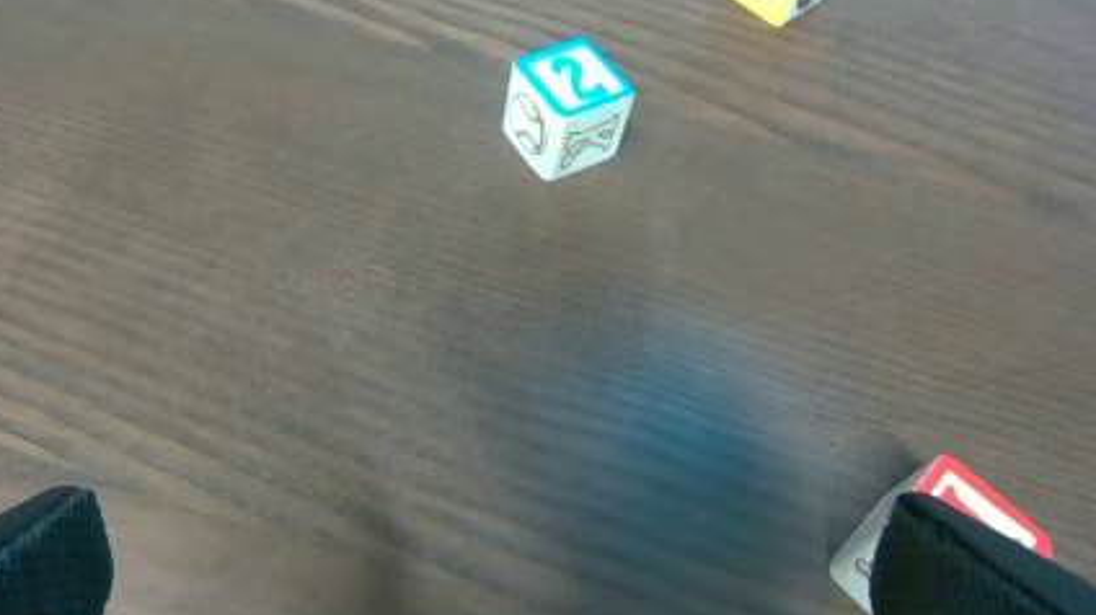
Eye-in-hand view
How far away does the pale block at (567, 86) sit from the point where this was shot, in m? 0.260
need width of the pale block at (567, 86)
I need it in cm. 4.4
